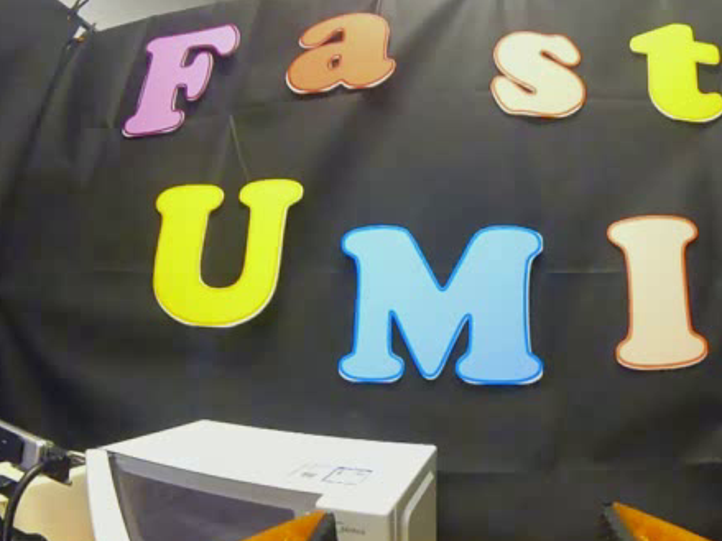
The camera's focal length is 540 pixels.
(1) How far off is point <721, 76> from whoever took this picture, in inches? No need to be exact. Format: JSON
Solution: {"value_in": 32}
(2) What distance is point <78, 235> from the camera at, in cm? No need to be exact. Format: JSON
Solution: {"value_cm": 107}
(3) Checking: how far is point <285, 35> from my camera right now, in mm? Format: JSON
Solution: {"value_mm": 1066}
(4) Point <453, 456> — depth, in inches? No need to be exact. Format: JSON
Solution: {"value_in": 32}
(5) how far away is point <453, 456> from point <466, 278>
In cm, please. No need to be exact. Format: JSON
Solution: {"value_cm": 34}
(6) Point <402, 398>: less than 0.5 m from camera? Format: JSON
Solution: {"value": false}
